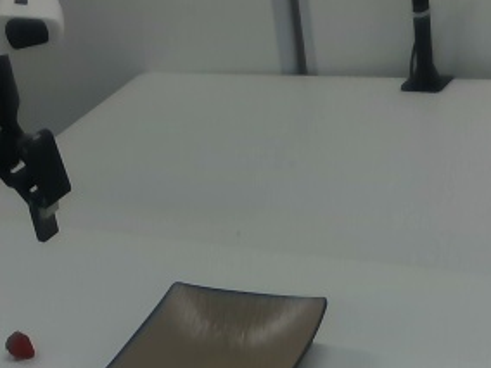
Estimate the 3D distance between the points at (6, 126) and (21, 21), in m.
0.092
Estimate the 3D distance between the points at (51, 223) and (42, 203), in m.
0.025
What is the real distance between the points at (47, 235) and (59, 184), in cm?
5.4
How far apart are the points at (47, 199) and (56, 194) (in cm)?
0.9
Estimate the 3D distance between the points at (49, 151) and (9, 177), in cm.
4.3
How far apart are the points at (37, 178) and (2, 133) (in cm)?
4.7
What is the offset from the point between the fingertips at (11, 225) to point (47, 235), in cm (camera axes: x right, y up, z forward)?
3.8, -1.2, -3.5
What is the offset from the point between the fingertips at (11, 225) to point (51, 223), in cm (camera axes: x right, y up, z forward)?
4.2, -0.1, -4.1
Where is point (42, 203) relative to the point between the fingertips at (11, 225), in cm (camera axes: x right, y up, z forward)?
3.8, 1.5, -5.9
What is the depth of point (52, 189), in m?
0.886
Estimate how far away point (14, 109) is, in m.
0.874
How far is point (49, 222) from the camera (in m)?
0.913
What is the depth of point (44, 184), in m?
0.873
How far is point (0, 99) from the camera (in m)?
0.857
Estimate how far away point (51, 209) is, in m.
0.912
